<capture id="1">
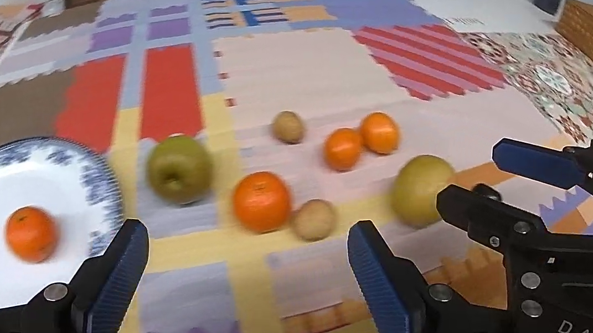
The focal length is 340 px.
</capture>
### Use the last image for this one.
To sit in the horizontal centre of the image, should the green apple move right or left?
Right

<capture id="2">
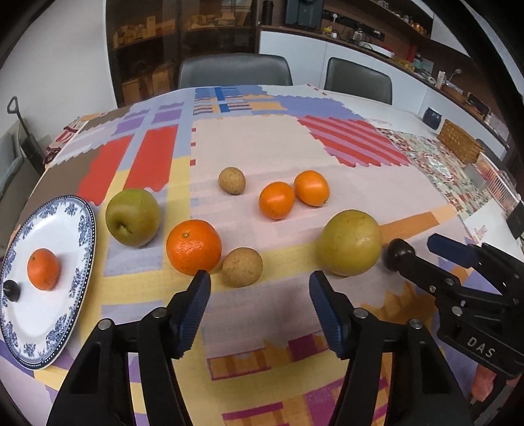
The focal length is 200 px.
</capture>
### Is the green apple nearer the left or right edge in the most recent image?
Left

